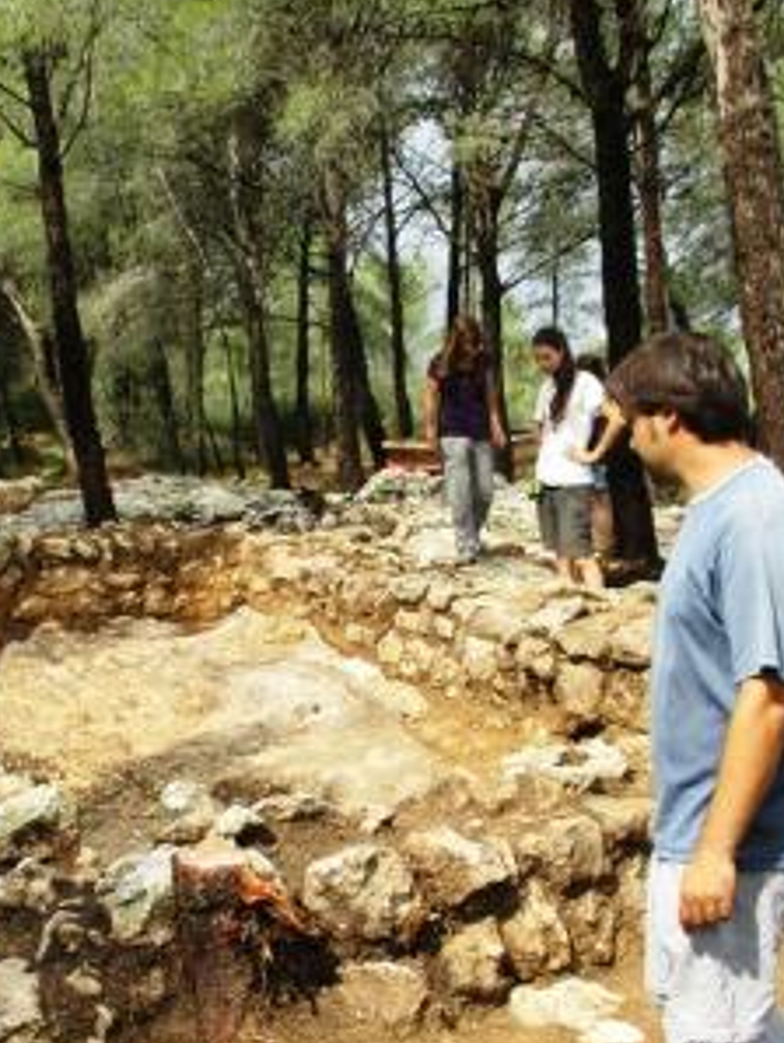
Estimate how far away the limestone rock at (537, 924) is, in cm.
383.6
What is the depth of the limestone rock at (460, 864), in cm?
381.4
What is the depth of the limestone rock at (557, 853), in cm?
397.9
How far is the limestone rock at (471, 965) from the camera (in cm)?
369.9
